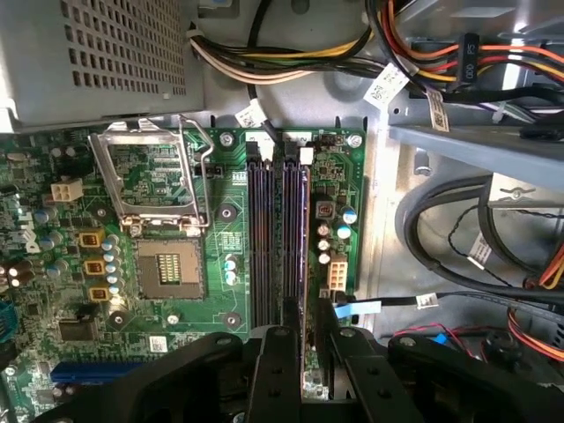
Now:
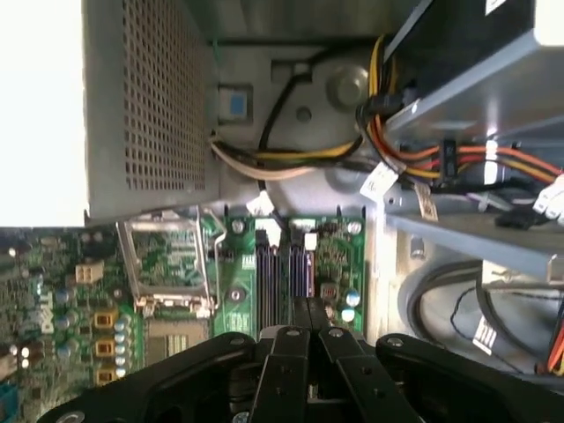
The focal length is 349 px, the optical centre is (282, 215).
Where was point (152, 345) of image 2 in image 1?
[144, 264]
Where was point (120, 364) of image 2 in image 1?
[112, 282]
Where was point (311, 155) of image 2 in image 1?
[308, 55]
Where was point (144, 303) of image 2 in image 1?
[130, 222]
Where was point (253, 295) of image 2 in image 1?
[245, 213]
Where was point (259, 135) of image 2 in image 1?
[247, 30]
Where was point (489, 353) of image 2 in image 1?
[481, 269]
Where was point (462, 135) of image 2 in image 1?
[487, 28]
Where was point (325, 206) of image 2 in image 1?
[323, 116]
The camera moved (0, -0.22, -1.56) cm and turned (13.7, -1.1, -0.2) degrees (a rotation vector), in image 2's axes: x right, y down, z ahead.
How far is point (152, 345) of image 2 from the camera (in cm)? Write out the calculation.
Match in image 1: (144, 264)
Lens distortion: small
Corrected for the turn = (144, 264) rotated by (-13.7, 1.1, 0.2) degrees = (143, 353)
Parallax in x = 143 - 152 = -9 px, too small to triangulate
Depth ≈ 22.0 cm
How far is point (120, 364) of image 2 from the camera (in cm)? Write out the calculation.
Match in image 1: (112, 282)
Lens distortion: small
Corrected for the turn = (112, 282) rotated by (-13.7, 1.1, 0.2) degrees = (107, 373)
Parallax in x = 107 - 120 = -13 px
Pixels from centre = 107 - 282 = -175 px
Depth = (focal length · move right - pixels from centre · move ahead) / parallax = (349 · 0 - (-175) · (-1.56)) / (-13) = (0 - 273) / (-13) = -273 / (-13) = 21.0 cm
